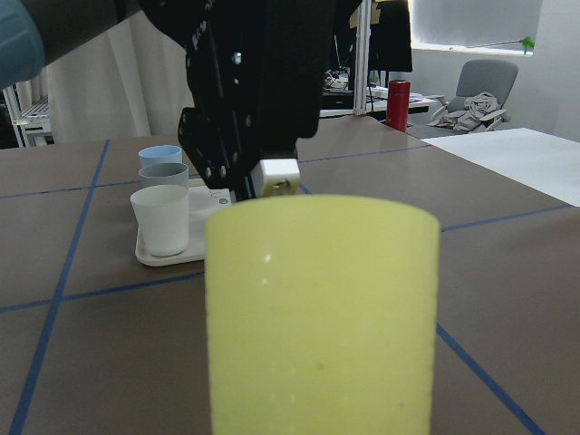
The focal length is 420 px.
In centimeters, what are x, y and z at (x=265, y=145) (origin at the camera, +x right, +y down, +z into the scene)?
(-1.1, -2.9, 17.0)

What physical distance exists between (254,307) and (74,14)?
10.79 inches

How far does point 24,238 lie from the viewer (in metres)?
0.648

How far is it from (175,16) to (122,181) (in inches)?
28.23

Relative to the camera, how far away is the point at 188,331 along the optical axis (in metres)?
0.444

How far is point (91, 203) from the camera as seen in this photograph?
76.9cm

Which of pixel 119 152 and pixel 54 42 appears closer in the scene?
pixel 54 42

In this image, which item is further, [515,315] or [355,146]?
[355,146]

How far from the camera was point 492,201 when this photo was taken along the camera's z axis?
2.387 ft

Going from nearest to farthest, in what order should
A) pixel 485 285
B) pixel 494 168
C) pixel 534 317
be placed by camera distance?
pixel 534 317 < pixel 485 285 < pixel 494 168

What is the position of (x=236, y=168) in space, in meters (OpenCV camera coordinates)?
(-0.025, -0.022, 0.189)

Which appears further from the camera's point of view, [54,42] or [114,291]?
[114,291]

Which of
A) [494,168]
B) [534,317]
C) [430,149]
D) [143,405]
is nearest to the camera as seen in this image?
[143,405]

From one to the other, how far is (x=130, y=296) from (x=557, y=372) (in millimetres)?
455

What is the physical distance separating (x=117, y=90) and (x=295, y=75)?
1.676 meters

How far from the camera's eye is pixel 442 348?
16.19 inches

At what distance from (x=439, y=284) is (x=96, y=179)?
71.0 centimetres

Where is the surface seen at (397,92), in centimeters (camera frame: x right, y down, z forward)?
(31.1, -36.1, 122.7)

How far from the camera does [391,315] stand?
0.107 m

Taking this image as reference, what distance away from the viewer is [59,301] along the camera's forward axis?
0.501 meters

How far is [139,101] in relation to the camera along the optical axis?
1.661 meters

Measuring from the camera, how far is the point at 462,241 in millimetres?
604

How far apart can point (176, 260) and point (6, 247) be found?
10.88 inches
